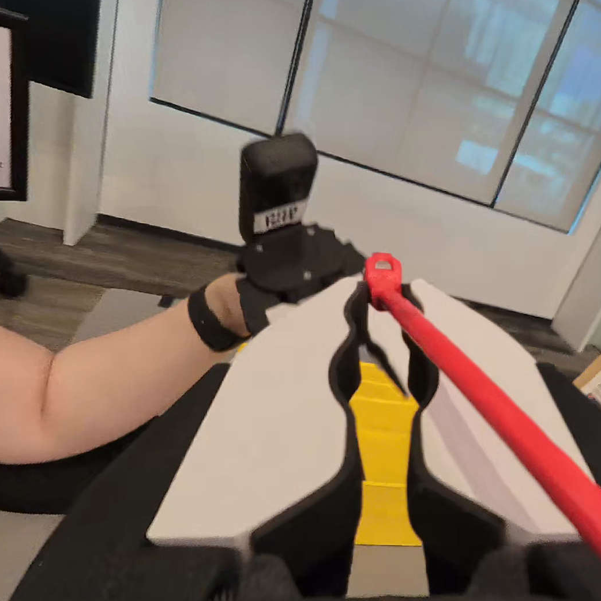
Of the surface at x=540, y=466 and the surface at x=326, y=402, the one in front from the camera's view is the surface at x=540, y=466.
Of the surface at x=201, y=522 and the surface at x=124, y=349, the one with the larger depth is the surface at x=124, y=349.
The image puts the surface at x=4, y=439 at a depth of 469 mm.
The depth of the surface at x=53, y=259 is 2507 mm.
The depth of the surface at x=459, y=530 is 65 mm.
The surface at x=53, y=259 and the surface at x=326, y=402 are 2679 mm apart.
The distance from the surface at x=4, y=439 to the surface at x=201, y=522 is 475 mm.
